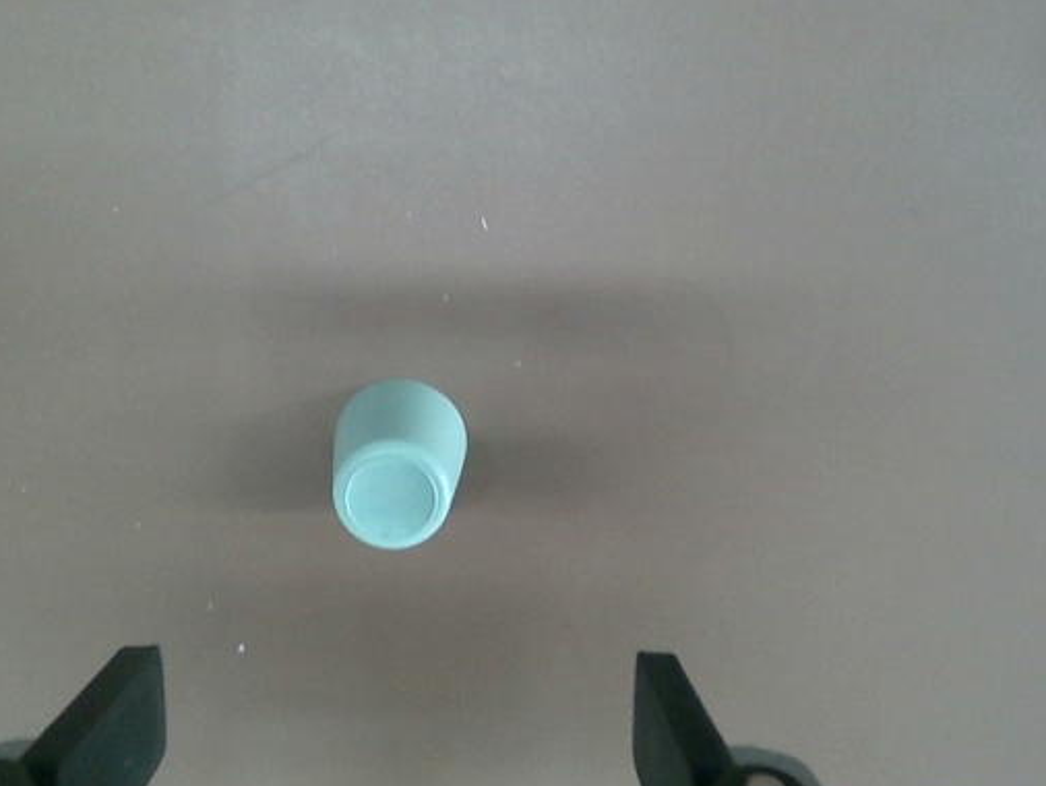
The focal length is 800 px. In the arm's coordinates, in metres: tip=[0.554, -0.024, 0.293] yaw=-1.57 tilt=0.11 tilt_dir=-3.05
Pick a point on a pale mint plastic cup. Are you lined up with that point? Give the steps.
Pale mint plastic cup: at (402, 437)
Going straight down, the gripper lands at: (429, 367)
Error right in the picture ≈ -0.013 m
Error up in the picture ≈ -0.018 m
Picture right, in the arm's axes = (cos(yaw), sin(yaw)) = (cos(-1.57), sin(-1.57)) = (0.001, -1.000)
Picture up, in the arm's axes = (-sin(yaw), cos(yaw)) = (1.000, 0.001)
Move = error right · picture right + error up · picture up = -0.013 · (0.001, -1.000) + (-0.018) · (1.000, 0.001) = (-0.018, 0.013) m
Goal = tip + move = (0.554, -0.024) + (-0.018, 0.013) = (0.536, -0.011) m
Length of the move = √((-0.018)² + 0.013²) = 0.022 m
Lined up (within 0.02 m)? 0.022 ≥ 0.02, so no
